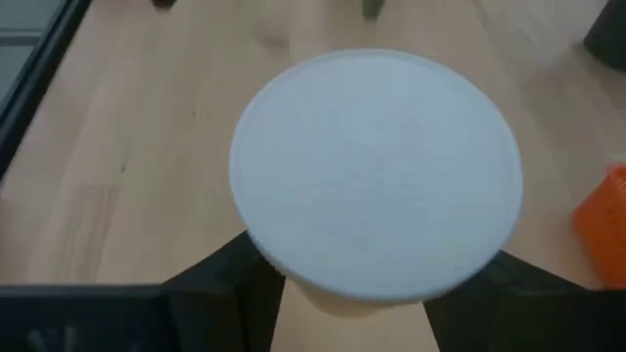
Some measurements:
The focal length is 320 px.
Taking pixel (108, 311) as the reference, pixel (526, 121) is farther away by 270 millimeters.
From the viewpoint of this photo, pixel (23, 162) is 252 millimeters away.
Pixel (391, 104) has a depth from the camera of 52 millimeters.
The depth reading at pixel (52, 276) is 210 millimeters.
